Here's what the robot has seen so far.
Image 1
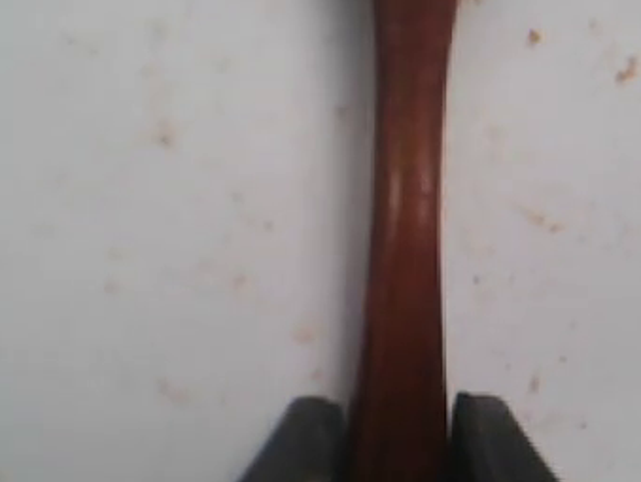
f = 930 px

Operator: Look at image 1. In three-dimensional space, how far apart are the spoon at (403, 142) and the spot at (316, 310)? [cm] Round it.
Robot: 3
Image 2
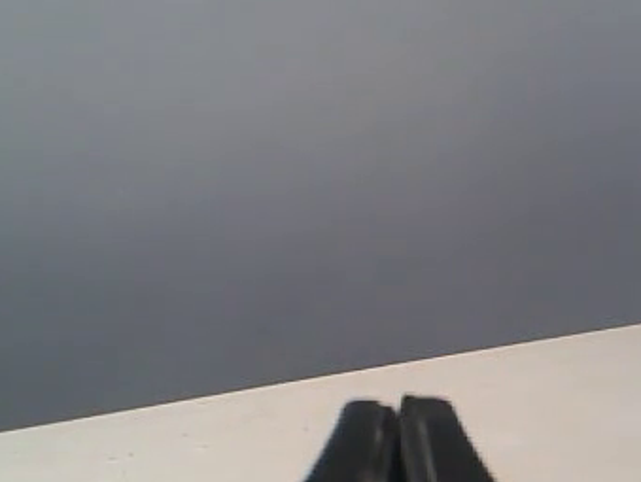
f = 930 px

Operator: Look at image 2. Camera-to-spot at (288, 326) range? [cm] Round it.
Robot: 94
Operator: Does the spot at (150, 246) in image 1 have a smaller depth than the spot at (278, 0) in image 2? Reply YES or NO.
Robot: YES.
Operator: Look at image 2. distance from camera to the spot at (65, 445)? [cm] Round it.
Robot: 68
